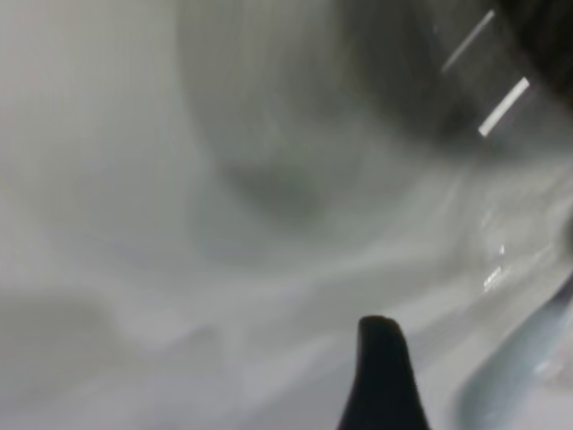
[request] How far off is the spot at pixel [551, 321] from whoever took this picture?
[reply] 22.7 cm.
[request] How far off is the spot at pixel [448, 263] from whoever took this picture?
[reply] 20.8 cm.
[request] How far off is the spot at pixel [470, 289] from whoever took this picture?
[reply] 21.1 cm.
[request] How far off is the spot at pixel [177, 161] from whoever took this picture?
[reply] 16.9 cm.
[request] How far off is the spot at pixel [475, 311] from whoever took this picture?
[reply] 21.1 cm.
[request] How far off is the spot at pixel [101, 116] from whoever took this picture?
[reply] 16.1 cm.
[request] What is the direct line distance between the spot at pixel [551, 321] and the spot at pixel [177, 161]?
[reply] 14.5 cm.
